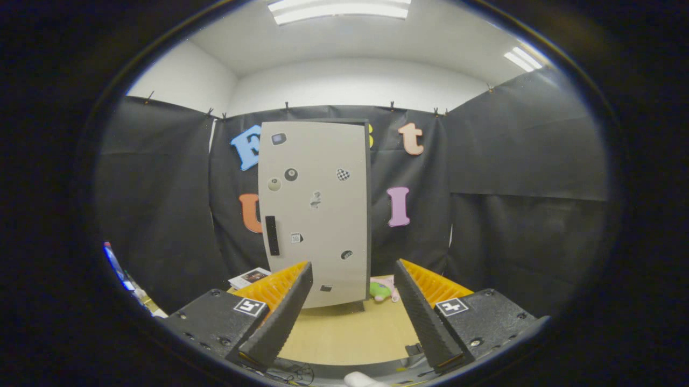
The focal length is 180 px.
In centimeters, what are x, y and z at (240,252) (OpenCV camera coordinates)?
(-78.4, 43.3, 104.4)

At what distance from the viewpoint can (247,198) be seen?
1.054 meters

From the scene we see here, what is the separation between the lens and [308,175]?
1.777ft

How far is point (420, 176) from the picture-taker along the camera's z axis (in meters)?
1.194

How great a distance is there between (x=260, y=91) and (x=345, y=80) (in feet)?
3.001

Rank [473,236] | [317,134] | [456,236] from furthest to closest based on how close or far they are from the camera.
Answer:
[456,236] → [473,236] → [317,134]

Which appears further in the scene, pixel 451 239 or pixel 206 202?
pixel 451 239

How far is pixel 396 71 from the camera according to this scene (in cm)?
126.0

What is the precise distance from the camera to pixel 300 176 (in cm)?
53.2

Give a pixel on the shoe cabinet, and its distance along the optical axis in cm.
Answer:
(317, 215), 56.3 cm

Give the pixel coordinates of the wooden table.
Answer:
(350, 333)

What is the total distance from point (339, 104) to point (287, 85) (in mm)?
708

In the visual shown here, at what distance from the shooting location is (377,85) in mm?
1268

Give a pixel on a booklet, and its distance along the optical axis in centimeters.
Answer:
(248, 277), 77.4 centimeters

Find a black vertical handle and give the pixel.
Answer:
(272, 235)

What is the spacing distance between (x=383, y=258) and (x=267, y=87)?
2.192 m

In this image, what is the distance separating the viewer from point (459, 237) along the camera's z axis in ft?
3.617

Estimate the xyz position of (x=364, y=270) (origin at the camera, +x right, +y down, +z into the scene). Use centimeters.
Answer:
(5.6, 31.4, 63.7)

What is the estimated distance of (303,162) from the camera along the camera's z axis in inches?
20.94

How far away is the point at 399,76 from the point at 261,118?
1366 millimetres
